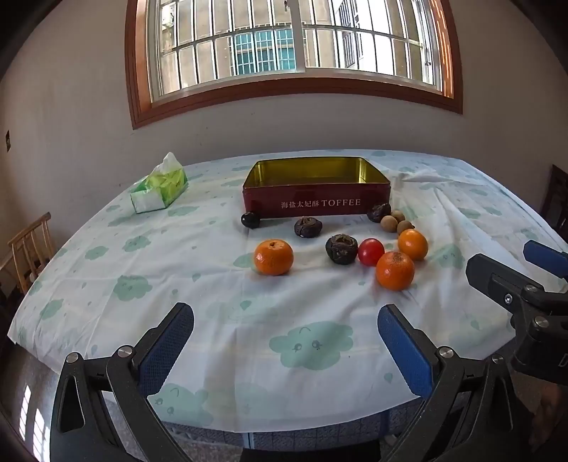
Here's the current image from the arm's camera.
The estimated depth of the point at column 363, row 164 from the camera is 441 mm.
The point at column 177, row 86 has a depth from the camera of 834 mm.
The straight-line distance between the point at column 256, row 234 and the point at column 357, row 361 is 265 mm.
